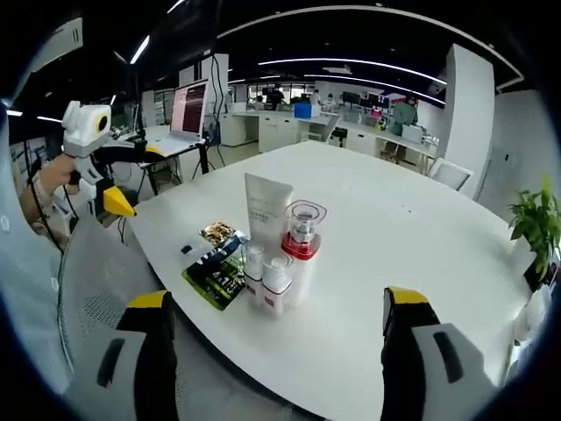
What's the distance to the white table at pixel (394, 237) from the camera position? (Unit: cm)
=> 38.8 centimetres, roughly.
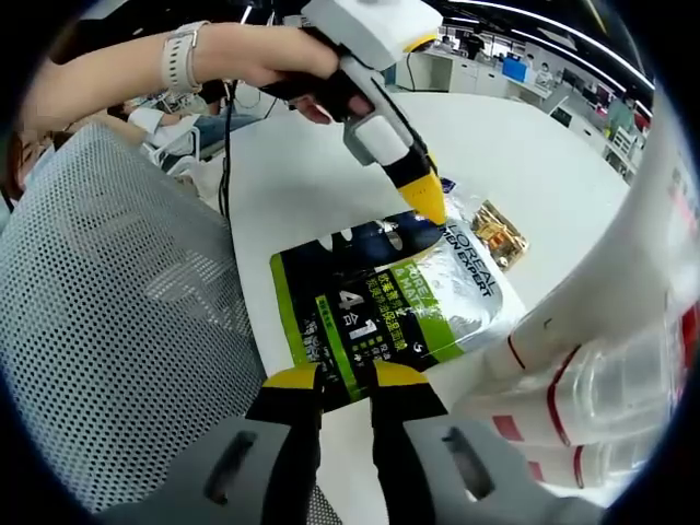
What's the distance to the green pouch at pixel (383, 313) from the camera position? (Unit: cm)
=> 13.5 centimetres, roughly.
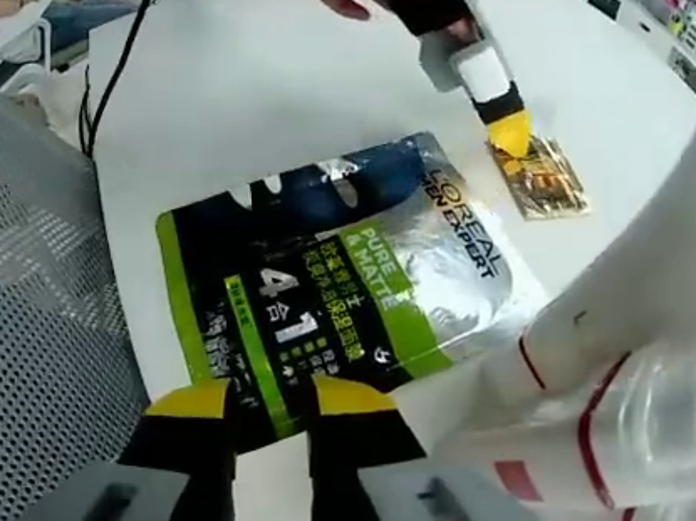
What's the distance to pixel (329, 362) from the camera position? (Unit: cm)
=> 12.8 centimetres, roughly.
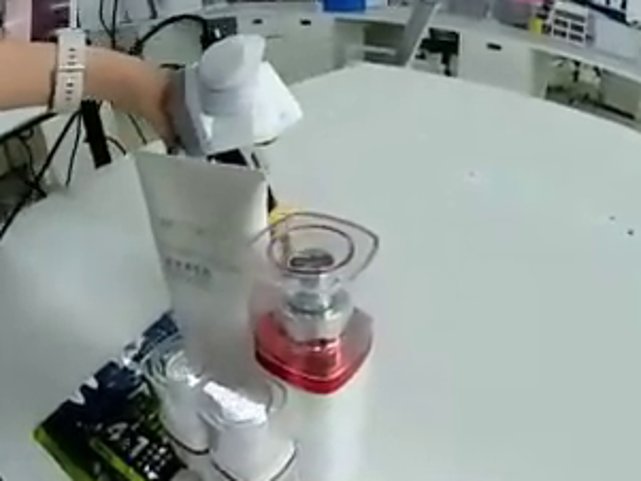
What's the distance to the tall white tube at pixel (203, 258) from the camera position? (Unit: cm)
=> 16.3 centimetres, roughly.
